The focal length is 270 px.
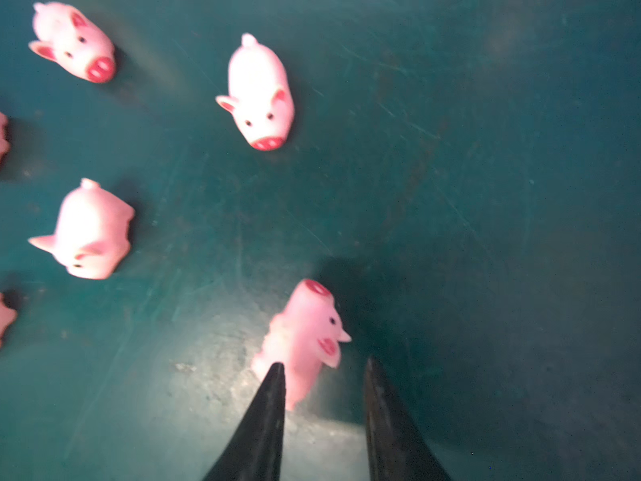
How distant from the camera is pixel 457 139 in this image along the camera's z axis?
5.16 inches

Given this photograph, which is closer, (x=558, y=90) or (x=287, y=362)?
(x=287, y=362)

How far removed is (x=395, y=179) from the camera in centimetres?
13.5

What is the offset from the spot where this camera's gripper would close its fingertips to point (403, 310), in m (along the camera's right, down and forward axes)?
(0.042, -0.013, 0.033)

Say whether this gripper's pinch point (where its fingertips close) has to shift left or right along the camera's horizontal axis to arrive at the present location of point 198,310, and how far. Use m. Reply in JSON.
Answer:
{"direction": "left", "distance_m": 0.064}

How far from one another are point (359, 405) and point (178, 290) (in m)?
0.110

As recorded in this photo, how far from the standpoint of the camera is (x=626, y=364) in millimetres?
115

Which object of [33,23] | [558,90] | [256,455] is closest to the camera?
[256,455]

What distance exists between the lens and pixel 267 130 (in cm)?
13.0

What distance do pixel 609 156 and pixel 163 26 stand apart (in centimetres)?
25.6

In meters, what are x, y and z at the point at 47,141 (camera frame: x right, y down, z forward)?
(-0.185, -0.063, 0.177)

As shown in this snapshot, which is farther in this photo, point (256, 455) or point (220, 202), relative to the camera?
point (220, 202)

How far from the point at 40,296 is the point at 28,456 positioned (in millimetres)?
83

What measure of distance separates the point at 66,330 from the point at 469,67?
0.867 ft

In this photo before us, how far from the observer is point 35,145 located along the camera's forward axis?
179 mm

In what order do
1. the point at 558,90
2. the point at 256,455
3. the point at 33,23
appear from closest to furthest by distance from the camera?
the point at 256,455
the point at 558,90
the point at 33,23

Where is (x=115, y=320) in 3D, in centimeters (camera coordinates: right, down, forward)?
(-11.8, 4.2, 15.8)

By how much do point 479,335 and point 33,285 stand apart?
25.6 cm

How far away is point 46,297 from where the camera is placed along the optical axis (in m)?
0.168

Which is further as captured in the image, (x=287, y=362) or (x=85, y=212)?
(x=85, y=212)

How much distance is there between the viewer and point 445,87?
133 mm

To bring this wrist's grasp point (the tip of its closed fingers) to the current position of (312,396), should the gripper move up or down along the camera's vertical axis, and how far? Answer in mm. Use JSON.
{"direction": "down", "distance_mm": 26}

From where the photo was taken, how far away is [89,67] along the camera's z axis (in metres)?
0.155

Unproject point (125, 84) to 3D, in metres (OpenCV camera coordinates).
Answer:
(-0.128, -0.096, 0.169)

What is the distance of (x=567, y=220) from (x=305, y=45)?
0.511ft

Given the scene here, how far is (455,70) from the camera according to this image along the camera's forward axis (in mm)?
133

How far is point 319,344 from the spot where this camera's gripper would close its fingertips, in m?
0.012
